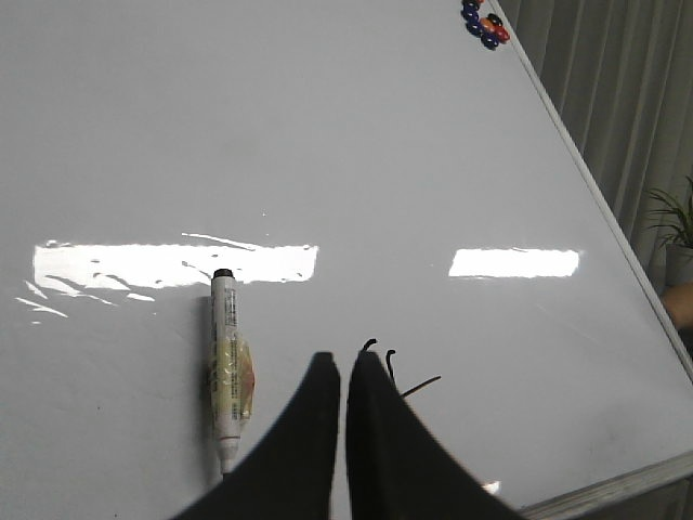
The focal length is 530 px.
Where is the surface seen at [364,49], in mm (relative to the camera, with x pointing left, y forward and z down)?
(-19, 588, -207)

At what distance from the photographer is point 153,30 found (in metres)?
0.451

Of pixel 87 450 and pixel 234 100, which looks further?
pixel 234 100

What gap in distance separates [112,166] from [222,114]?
107 millimetres

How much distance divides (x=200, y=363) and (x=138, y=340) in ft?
0.132

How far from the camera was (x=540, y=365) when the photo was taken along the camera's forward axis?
485mm

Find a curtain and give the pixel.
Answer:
(606, 86)

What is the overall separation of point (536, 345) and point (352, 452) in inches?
17.09

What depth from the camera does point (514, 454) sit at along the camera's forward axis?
423mm

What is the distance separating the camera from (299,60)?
527 mm

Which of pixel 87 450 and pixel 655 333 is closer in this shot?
pixel 87 450

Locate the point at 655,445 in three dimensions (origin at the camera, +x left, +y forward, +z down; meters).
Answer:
(-0.291, 0.508, 0.195)

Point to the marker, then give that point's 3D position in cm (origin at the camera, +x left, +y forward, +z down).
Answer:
[229,368], at (6.6, 29.9, 7.3)

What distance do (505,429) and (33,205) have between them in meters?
0.377

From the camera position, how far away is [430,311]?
452 millimetres

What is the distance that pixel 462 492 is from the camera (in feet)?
0.220

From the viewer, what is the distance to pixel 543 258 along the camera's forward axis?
0.564 meters

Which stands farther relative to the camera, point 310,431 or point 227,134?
point 227,134

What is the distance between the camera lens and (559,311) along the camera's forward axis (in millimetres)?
534
